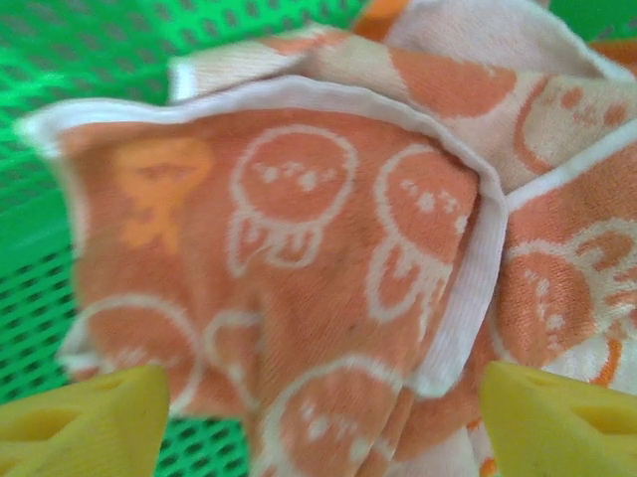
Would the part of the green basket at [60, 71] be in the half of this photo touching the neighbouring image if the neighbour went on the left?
Yes
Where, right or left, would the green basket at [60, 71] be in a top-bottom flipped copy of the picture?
Left
